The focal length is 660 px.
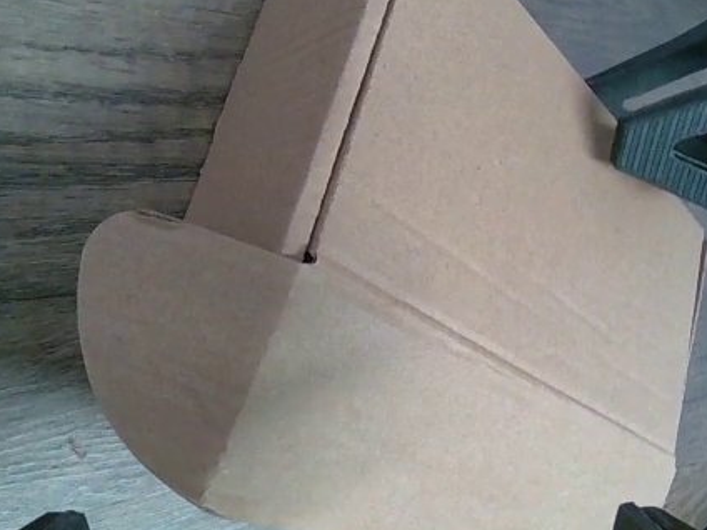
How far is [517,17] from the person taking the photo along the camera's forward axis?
0.169 meters

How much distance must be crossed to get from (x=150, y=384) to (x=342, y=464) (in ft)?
0.131

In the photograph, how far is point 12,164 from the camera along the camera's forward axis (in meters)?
0.138

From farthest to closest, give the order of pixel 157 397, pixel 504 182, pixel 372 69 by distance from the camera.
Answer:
pixel 504 182 → pixel 372 69 → pixel 157 397

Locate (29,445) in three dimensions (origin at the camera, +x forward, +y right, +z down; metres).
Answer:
(0.137, -0.070, 0.039)

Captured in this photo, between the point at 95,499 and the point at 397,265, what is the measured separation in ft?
0.287

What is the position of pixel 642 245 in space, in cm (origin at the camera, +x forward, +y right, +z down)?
(21.1, 9.3, -0.6)

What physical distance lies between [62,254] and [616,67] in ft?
0.563

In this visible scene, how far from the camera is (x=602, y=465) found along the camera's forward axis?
0.193 meters

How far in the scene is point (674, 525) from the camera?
80 mm

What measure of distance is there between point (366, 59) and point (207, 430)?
7.9 cm

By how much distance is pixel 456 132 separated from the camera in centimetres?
15.1

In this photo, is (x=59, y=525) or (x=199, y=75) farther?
(x=199, y=75)

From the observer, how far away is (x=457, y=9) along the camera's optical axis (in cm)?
15.3

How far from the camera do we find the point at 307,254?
0.125m

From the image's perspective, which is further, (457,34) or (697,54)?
(697,54)

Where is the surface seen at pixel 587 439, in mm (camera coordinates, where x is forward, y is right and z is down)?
(187, 68, 51)

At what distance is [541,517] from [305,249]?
10.5 cm

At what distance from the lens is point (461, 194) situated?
0.151m

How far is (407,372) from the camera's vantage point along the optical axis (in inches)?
5.39

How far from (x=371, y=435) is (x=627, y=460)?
11.5 cm

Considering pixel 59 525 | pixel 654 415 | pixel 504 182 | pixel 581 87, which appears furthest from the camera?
pixel 654 415

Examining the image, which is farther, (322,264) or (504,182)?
(504,182)
